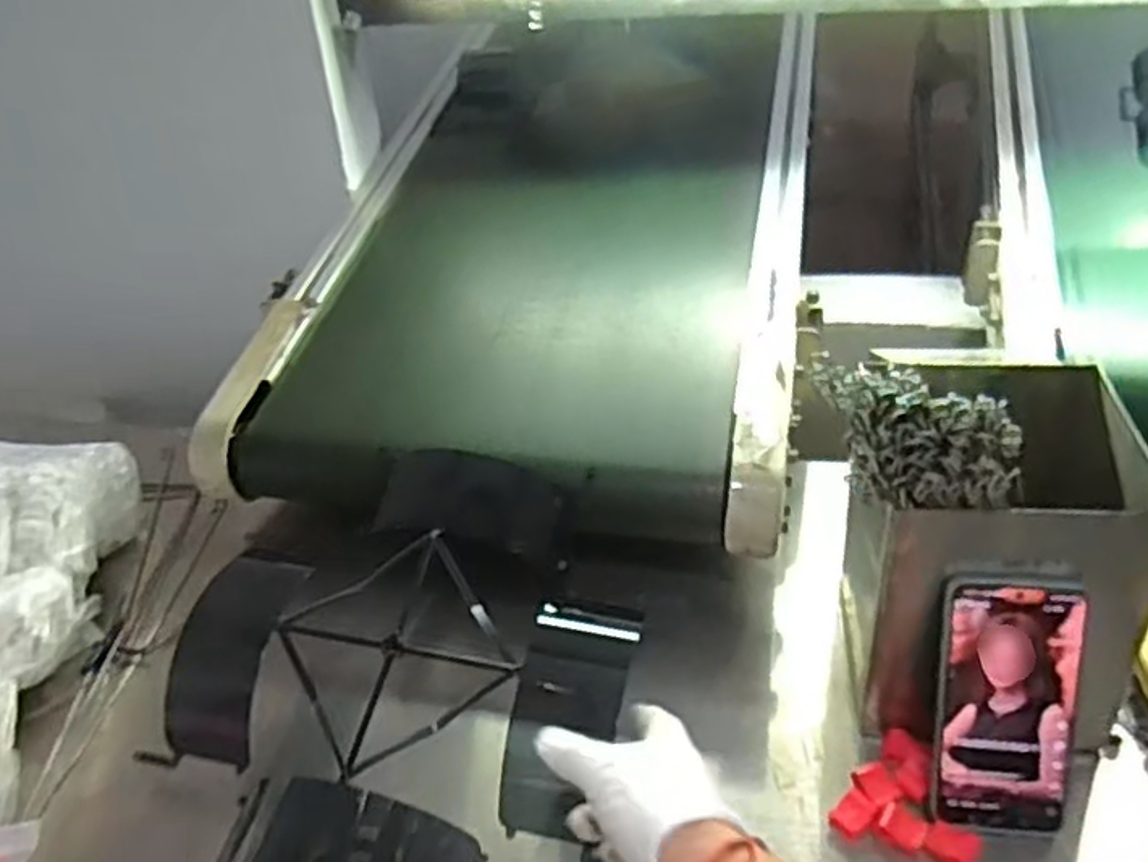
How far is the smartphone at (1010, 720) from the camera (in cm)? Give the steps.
Edges: (1021, 582), (1000, 830)
Physical size across the view ≈ 14.6 cm
Size in the image = √((1021 - 1000)² + (830 - 582)²) = 249 px
Focal length ≈ 950 px
Distance from the camera = focal length · physical size / size in the image = 950 · 14.6 / 249 = 55.7 cm
